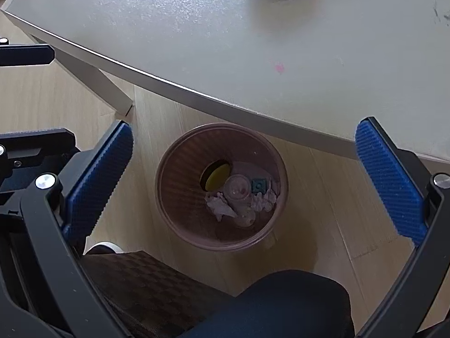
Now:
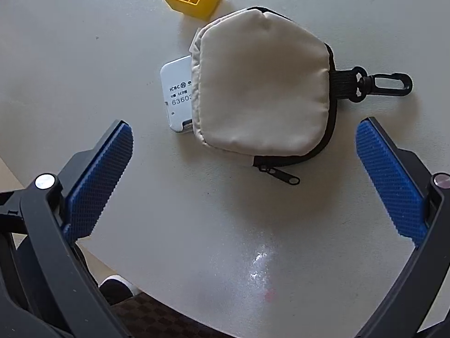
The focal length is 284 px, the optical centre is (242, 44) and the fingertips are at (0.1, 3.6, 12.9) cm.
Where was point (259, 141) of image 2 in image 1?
out of view
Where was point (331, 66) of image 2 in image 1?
out of view
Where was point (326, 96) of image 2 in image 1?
out of view
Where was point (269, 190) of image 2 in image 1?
[274, 5]
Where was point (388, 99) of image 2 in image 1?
out of view
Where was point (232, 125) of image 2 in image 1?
out of view
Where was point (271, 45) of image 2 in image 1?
out of view
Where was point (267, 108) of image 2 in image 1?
out of view
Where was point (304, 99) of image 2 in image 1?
out of view
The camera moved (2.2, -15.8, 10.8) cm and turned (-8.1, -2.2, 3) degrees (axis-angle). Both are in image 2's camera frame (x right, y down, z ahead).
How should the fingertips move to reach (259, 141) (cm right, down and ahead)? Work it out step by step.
Match in image 1: out of view, so can't triangulate
Depth ≈ 13.7 cm
Right of the camera ≈ 0.8 cm
Down from the camera ≈ 4.9 cm
From the fingertips = (right, down, depth) - fingertips = (0.8, 4.9, 13.7) - (0.1, 3.6, 12.9) = (0.7, 1.3, 0.8) cm
If I closed now, would that point be between the fingertips? maybe
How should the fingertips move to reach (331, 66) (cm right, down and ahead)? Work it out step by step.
Match in image 1: out of view, so can't triangulate
Depth ≈ 15.2 cm
Right of the camera = (x - centre x) * depth / focal length = (331 - 242) * 15.2 / 284 = 4.8 cm
Down from the camera = (y - centre y) * depth / focal length = (66 - 44) * 15.2 / 284 = 1.2 cm
From the fingertips = (right, down, depth) - fingertips = (4.8, 1.2, 15.2) - (0.1, 3.6, 12.9) = (4.7, -2.4, 2.3) cm
If I closed now, would that point be between the fingertips? no
